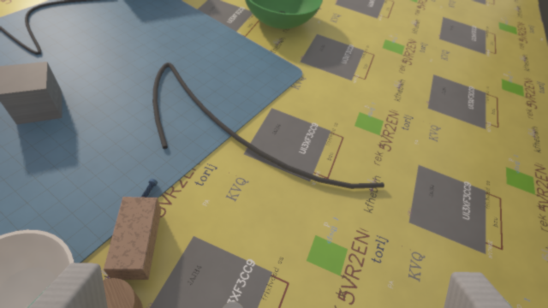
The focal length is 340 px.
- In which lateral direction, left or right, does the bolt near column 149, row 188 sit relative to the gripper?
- Left.
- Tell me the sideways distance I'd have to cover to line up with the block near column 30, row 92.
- 27.7 cm left.
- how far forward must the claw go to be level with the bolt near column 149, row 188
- 24.9 cm.
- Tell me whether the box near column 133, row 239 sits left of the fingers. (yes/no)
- Yes.
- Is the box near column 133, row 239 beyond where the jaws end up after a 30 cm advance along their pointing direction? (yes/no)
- No.
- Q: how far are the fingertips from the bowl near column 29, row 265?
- 30.5 cm.
